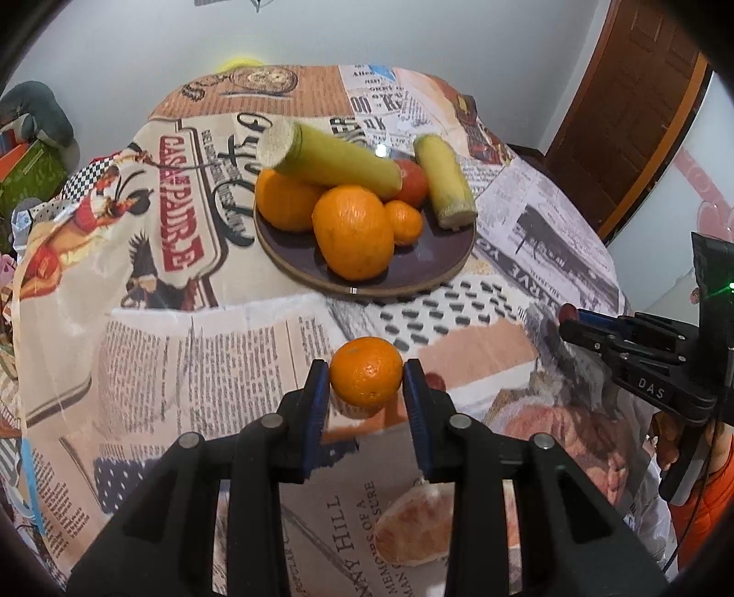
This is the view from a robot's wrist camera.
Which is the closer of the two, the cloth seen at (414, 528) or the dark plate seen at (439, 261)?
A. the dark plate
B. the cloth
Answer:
B
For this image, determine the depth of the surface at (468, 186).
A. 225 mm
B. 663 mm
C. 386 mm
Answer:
A
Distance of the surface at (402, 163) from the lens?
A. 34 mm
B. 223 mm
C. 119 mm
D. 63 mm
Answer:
B
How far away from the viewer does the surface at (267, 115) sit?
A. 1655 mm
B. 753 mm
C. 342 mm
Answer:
C
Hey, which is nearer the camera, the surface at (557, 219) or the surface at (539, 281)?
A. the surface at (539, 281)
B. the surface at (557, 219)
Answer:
A
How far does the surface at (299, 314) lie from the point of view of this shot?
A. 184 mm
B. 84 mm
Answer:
A
